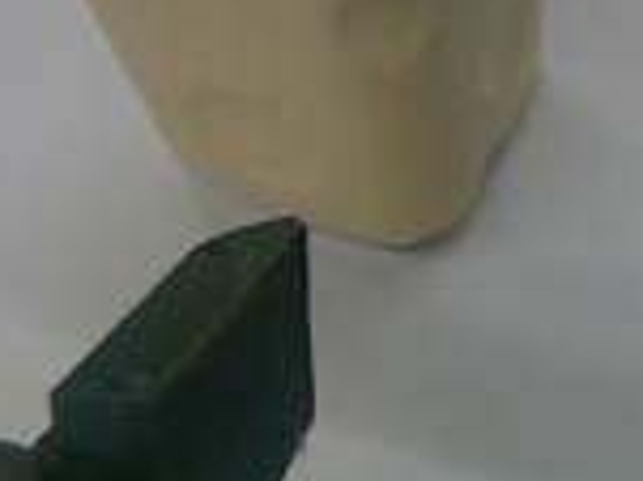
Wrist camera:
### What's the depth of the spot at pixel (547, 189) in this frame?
Roughly 0.237 m.

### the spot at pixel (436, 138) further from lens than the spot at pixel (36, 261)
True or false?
False.

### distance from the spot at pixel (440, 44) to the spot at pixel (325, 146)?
Roughly 0.037 m.

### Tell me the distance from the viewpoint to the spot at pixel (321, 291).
Roughly 0.235 m.

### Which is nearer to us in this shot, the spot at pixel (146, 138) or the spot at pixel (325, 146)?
The spot at pixel (325, 146).

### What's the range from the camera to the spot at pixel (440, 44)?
Roughly 0.174 m.

